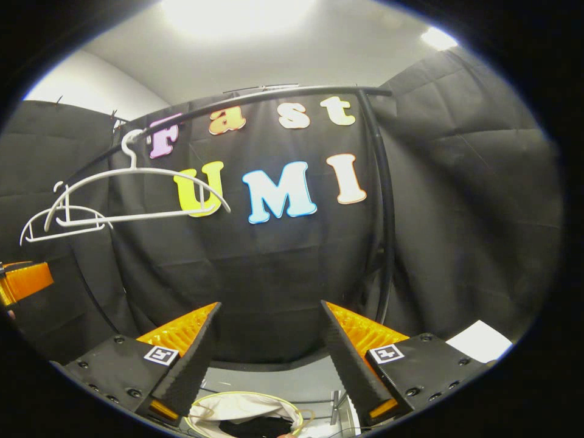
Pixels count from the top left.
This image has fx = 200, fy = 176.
Q1. Work out whether point (188,299) or point (421,222) is the more distant one.
A1. Point (188,299), it's more distant.

Q2. Let me know the depth of point (244,291). Measure in millimetres.
A2. Looks like 947 millimeters.

Q3. Depth of point (115,280) from the viewer in millimetres?
A3. Approximately 718 millimeters.

Q4. Need the closer of point (338,101) and point (404,114) to the camera.
A4. The closer one is point (404,114).

Q5. Not the pixel distance, the real one: how far is point (421,222) from point (244,291) in millimetres?
A5. About 964 millimeters apart.

Q6. How far does the camera sit from point (219,113) in millimetres?
A6. Roughly 1008 millimeters.

Q7. How far is point (188,299) located from point (219,113) in millimetres?
A7. It's about 1292 millimeters.

